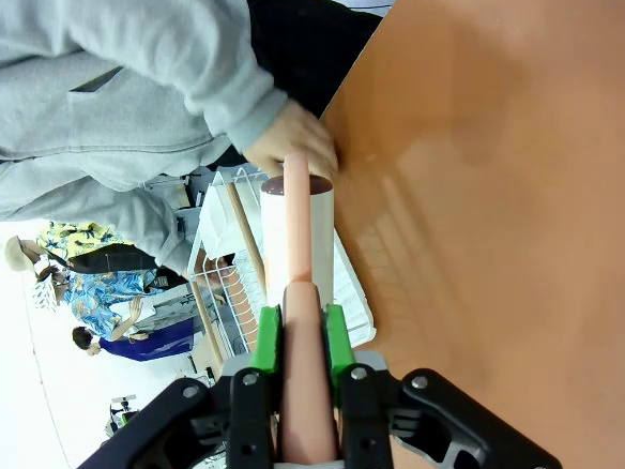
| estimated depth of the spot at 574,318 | 290 mm |
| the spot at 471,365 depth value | 405 mm |
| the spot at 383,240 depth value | 496 mm |
